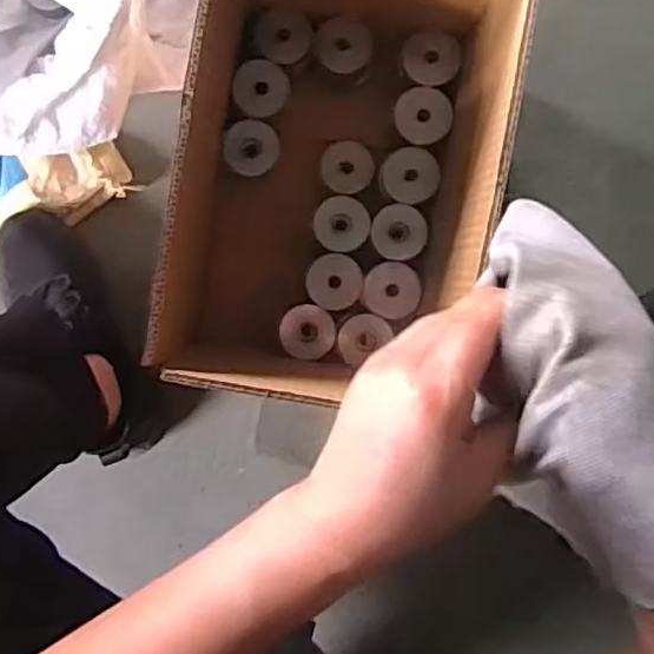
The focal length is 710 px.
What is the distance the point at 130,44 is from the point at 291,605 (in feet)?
1.262

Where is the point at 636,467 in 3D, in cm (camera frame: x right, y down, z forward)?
(11.2, 5.1, 27.2)

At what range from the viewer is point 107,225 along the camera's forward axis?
0.651m

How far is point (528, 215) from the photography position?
42.8 cm

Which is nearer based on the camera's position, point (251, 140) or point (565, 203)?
point (251, 140)

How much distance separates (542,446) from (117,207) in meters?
0.484

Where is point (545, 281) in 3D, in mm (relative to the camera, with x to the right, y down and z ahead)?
(88, -19, 299)

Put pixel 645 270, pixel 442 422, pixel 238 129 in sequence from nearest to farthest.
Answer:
1. pixel 442 422
2. pixel 238 129
3. pixel 645 270

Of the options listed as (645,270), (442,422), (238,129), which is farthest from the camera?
(645,270)

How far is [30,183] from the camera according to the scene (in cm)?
63.9

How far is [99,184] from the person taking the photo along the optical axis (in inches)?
25.44

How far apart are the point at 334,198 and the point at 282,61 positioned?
12.1cm

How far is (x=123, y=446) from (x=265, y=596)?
1.082ft

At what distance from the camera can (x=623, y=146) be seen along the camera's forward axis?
68.3 centimetres

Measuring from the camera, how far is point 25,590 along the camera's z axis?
18.46 inches

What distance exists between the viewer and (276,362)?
60.2cm

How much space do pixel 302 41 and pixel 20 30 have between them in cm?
28.9

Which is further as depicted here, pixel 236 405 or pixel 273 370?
pixel 236 405

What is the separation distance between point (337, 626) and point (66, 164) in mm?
531

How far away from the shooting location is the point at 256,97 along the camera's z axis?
23.03 inches

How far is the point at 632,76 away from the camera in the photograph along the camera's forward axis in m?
0.677

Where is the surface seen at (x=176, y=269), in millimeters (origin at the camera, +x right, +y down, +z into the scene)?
(-100, -38, 464)

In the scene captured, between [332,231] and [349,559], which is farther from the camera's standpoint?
[332,231]
